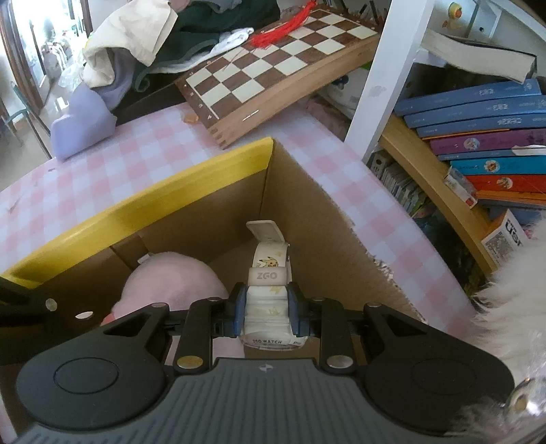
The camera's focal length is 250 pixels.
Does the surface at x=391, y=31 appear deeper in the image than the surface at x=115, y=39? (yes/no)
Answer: No
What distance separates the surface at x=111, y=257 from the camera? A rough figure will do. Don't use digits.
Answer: Thirteen centimetres
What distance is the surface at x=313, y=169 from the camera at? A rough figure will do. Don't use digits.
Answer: Twenty-nine centimetres
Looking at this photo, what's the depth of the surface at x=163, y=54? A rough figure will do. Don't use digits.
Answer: Twenty-nine centimetres
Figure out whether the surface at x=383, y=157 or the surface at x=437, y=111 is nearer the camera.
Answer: The surface at x=437, y=111
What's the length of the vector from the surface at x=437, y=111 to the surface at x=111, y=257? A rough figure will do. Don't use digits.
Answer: Thirty-eight centimetres
